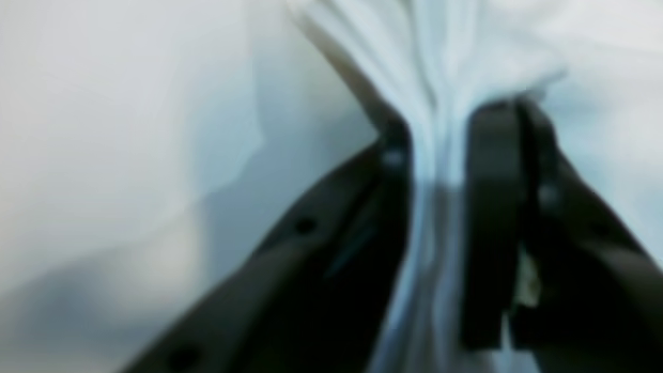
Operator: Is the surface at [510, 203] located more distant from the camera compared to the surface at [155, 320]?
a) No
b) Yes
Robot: a
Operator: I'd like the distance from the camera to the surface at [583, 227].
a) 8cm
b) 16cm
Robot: a
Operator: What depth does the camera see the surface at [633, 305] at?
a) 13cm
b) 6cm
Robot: b
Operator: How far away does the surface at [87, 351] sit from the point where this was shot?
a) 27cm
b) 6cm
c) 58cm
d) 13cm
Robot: d
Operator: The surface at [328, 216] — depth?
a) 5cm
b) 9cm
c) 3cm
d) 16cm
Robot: b
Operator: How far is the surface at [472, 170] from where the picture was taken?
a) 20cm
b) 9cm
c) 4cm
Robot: b
